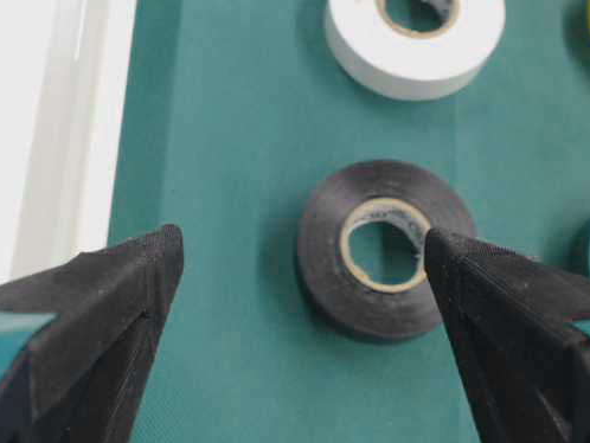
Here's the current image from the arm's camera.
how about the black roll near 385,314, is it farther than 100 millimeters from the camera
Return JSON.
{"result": true}
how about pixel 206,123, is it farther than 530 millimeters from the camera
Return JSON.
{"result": false}
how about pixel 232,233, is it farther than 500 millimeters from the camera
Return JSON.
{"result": false}
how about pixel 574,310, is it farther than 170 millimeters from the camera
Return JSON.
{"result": false}
